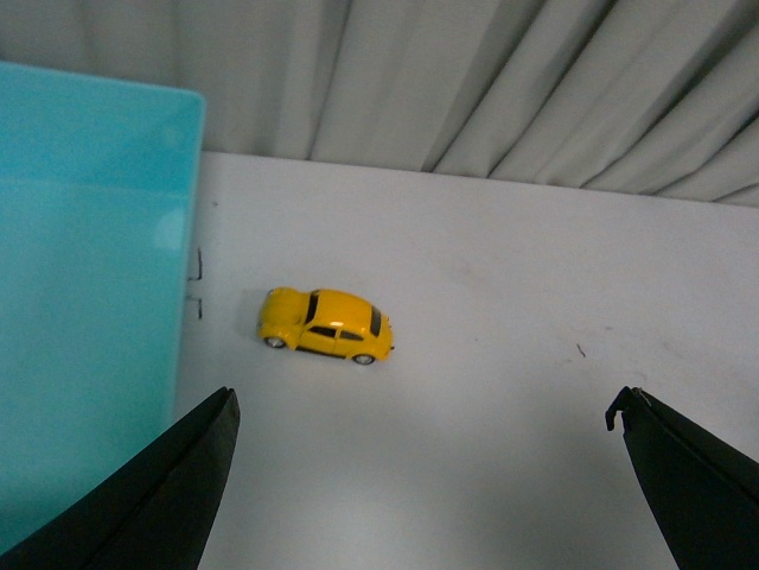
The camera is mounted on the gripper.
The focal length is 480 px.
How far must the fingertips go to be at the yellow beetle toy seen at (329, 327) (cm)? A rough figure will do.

25 cm.

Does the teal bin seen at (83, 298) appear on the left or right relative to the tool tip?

Left.

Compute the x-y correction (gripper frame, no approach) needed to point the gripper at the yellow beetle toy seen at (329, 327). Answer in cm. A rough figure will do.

Left 4 cm; down 12 cm.

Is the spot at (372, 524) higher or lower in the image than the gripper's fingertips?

Lower.

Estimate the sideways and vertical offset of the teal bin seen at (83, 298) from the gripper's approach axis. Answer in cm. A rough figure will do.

Left 22 cm; down 10 cm.

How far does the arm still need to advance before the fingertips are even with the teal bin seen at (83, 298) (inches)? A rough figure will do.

8 in.

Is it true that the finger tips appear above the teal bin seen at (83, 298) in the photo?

No.

